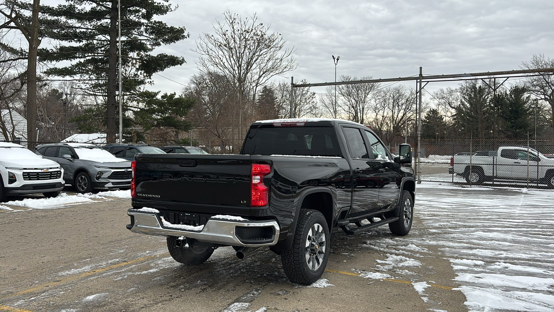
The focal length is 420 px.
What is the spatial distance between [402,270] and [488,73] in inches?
635

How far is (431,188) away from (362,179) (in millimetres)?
13792

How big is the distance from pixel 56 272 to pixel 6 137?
26549mm

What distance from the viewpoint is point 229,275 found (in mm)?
5320

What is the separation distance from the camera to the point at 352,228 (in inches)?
243

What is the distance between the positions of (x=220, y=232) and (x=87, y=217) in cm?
696

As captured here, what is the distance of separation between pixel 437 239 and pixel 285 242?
4.15 m

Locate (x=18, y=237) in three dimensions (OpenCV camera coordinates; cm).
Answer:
(-465, 147, 761)

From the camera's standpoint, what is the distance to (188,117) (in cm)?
4584

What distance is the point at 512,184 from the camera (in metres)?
19.6

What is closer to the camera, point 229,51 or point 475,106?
point 229,51

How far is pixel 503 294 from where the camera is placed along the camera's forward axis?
4578 mm

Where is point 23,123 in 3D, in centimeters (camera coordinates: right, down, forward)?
(-3675, -474, 6138)

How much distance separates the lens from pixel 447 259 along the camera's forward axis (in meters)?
6.14

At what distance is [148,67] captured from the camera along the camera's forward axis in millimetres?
30219

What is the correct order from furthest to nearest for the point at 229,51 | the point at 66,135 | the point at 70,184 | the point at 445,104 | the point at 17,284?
the point at 445,104, the point at 66,135, the point at 229,51, the point at 70,184, the point at 17,284

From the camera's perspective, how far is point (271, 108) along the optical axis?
48500mm

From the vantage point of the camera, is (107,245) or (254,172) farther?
(107,245)

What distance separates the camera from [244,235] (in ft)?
13.9

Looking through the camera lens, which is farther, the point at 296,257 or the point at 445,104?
the point at 445,104

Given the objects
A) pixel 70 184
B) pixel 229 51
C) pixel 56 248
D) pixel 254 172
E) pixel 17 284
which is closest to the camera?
pixel 254 172

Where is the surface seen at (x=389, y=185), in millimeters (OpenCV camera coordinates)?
(1853, 495, 7008)

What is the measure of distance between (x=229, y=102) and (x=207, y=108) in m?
5.69
